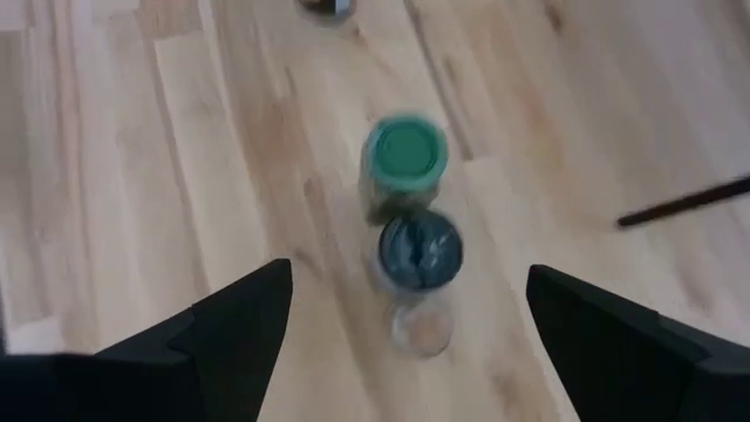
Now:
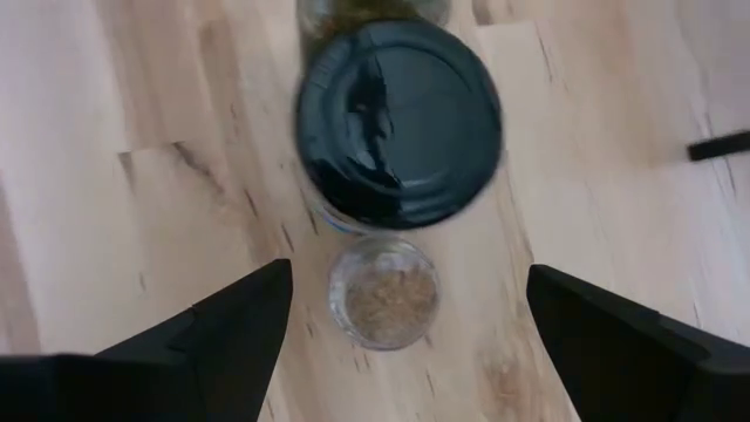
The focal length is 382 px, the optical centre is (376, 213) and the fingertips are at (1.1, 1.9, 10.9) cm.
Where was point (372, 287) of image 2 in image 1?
[414, 321]
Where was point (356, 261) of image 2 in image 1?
[405, 308]
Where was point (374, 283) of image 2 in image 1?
[415, 318]
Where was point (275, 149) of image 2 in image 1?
[350, 247]
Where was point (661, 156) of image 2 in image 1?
[599, 227]
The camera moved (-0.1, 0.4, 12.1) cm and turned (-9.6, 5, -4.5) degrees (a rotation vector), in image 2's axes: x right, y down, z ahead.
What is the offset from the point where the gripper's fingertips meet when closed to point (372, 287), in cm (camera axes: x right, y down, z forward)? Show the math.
Same point in image 1: (414, 321)
Lens distortion: small
Corrected for the turn = (414, 321) rotated by (9.6, -5, 4.5) degrees = (374, 255)
Parallax in y = 255 - 287 = -32 px
Pixels from centre = 255 - 213 = 42 px
Depth = (focal length * move down - pixels from centre * move ahead) / parallax = (382 * 0.4 - 42 * 12.1) / (-32) = (152.8 - 508.2) / (-32) = -355.4 / (-32) = 11.1 cm
Right of the camera = (x - centre x) * depth / focal length = (372 - 376) * 11.1 / 382 = -0.1 cm
Down from the camera = (y - centre y) * depth / focal length = (287 - 213) * 11.1 / 382 = 2.2 cm
Offset = (right, down, depth) - fingertips = (-0.1, 2.2, 11.1) - (1.1, 1.9, 10.9) = (-1.2, 0.3, 0.2) cm
Between the fingers? yes
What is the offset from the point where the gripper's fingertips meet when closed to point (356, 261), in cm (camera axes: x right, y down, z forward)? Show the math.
Same point in image 1: (405, 308)
Lens distortion: small
Corrected for the turn = (405, 308) rotated by (9.6, -5, 4.5) degrees = (366, 243)
Parallax in y = 243 - 261 = -18 px
Pixels from centre = 243 - 213 = 30 px
Depth = (focal length * move down - pixels from centre * move ahead) / parallax = (382 * 0.4 - 30 * 12.1) / (-18) = (152.8 - 363) / (-18) = -210.2 / (-18) = 11.7 cm
Right of the camera = (x - centre x) * depth / focal length = (356 - 376) * 11.7 / 382 = -0.6 cm
Down from the camera = (y - centre y) * depth / focal length = (261 - 213) * 11.7 / 382 = 1.5 cm
Offset = (right, down, depth) - fingertips = (-0.6, 1.5, 11.7) - (1.1, 1.9, 10.9) = (-1.7, -0.4, 0.8) cm
Between the fingers? maybe
